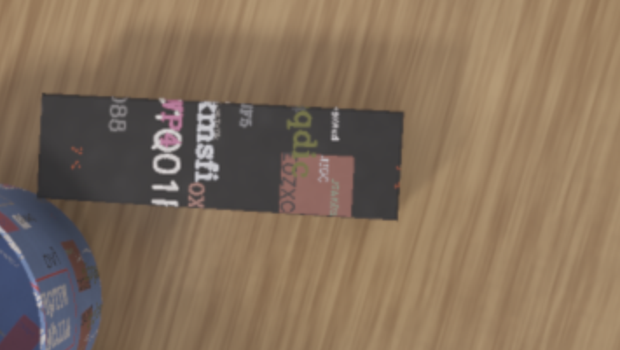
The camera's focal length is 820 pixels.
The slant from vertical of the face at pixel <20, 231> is 1°.
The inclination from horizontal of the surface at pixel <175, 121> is 0°.
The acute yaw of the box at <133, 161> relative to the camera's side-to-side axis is 3°.
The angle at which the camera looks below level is 84°.
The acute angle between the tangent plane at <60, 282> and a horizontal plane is 88°.
